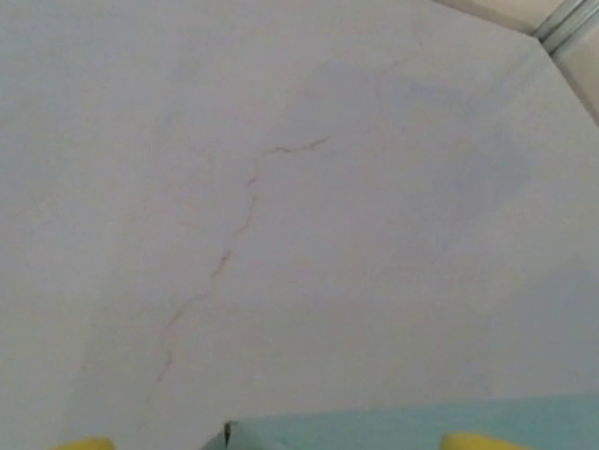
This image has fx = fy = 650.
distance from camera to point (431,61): 56.2 cm
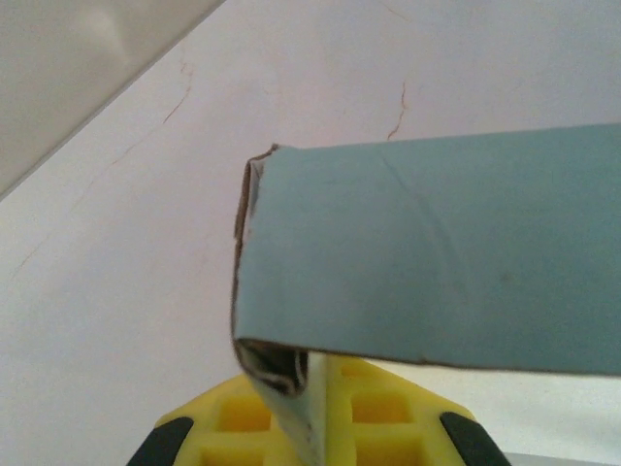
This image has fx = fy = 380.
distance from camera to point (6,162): 30.6 cm
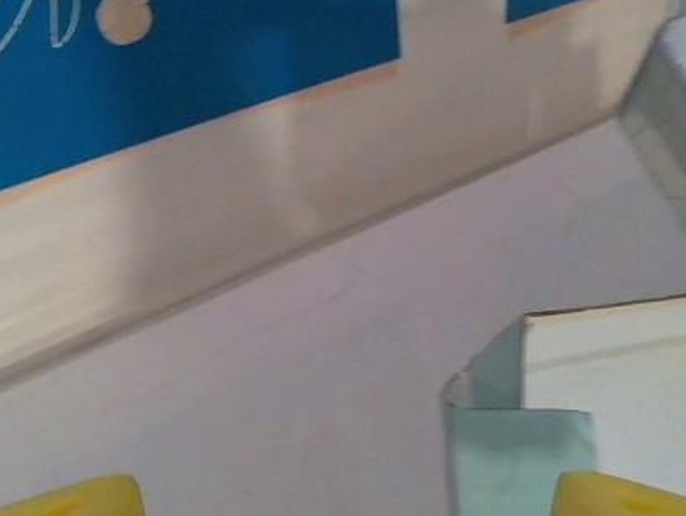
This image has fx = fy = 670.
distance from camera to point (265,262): 58.8 cm
